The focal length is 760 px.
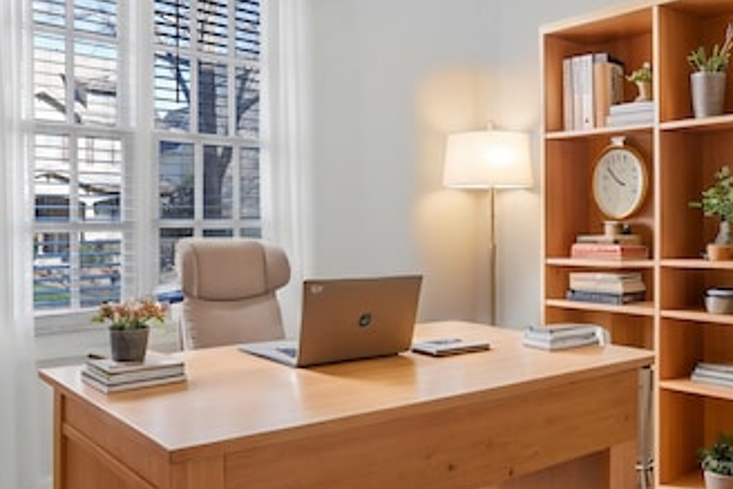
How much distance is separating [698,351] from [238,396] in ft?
7.13

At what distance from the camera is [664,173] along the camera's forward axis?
2.92 metres

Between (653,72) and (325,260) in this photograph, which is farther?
(325,260)

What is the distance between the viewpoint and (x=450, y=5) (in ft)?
13.0

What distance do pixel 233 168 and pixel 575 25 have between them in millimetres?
1673

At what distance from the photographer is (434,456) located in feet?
5.64

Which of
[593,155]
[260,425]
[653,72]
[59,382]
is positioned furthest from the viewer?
[593,155]

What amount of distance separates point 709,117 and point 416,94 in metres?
1.58

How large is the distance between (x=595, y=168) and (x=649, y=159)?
0.80 feet

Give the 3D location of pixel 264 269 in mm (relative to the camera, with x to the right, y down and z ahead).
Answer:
(-379, 89, 2790)

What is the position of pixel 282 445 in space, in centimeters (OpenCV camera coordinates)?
(-16, 38, 147)

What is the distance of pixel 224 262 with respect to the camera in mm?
2677

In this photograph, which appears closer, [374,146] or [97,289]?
[97,289]

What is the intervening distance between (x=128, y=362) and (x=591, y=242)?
214 cm

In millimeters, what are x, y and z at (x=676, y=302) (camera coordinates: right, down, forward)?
(1181, 218, 3000)

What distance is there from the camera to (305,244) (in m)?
3.69

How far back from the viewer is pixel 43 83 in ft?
9.83

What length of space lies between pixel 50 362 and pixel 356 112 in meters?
1.91

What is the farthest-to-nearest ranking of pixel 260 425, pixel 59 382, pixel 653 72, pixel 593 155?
pixel 593 155 → pixel 653 72 → pixel 59 382 → pixel 260 425

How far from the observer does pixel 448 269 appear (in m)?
4.07

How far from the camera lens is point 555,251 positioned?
3365mm

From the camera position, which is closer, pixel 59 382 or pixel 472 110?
pixel 59 382

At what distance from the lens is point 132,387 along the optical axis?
1.66 meters
